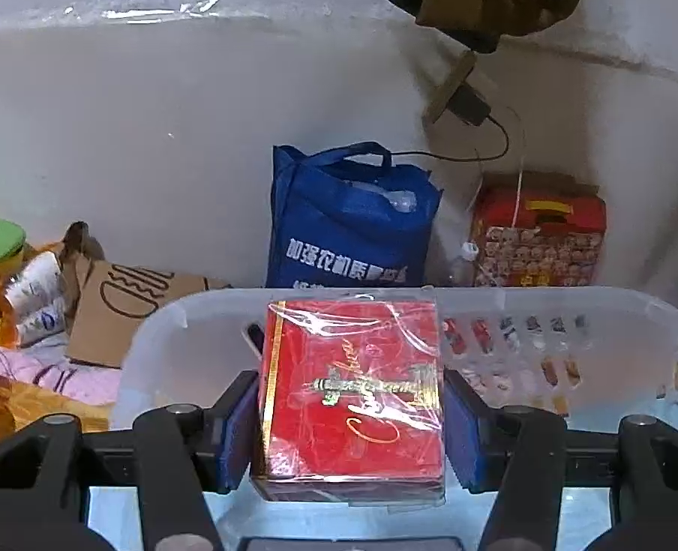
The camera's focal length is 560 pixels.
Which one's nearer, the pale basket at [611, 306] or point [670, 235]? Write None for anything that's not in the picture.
pale basket at [611, 306]
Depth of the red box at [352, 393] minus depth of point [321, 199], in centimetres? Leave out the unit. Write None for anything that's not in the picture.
-69.5
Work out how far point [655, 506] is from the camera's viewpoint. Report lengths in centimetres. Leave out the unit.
6.5
